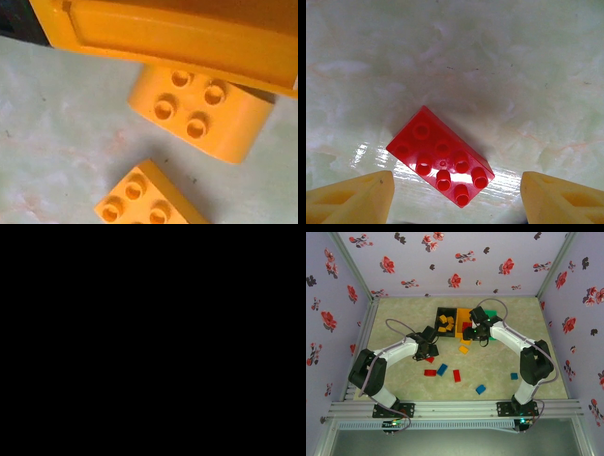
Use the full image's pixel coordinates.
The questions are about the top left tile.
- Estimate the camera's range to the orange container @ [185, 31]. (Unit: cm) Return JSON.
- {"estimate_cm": 14.7}
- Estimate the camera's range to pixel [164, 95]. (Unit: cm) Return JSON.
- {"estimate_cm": 17.8}
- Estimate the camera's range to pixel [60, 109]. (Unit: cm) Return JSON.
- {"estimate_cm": 21.7}
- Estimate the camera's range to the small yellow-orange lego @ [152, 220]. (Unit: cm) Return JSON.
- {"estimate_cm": 18.2}
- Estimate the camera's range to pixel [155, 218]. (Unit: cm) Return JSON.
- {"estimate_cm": 18.2}
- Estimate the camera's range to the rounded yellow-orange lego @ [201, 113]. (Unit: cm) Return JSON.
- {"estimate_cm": 17.2}
